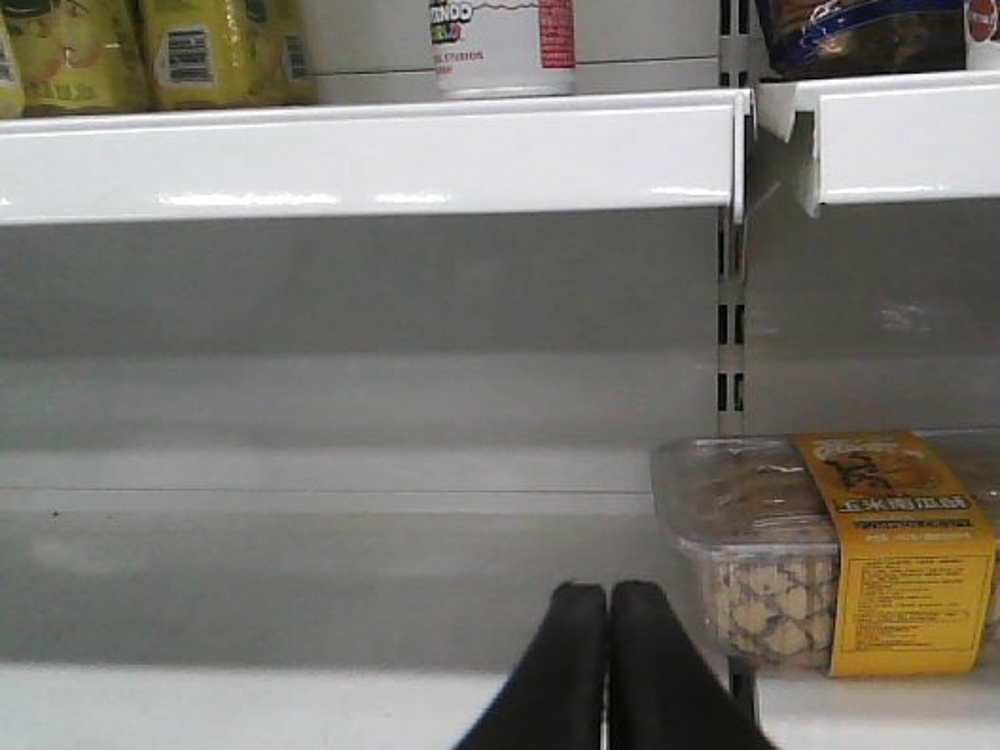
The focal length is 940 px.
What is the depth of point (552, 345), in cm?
66.6
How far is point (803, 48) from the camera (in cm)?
48.0
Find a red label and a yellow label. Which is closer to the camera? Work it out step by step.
Red label: pixel (557, 40), depth ≈ 33.9 cm
Yellow label: pixel (919, 542), depth ≈ 44.7 cm
Compare the depths: 33.9 < 44.7
Closer to the camera: red label
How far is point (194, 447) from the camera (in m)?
0.730
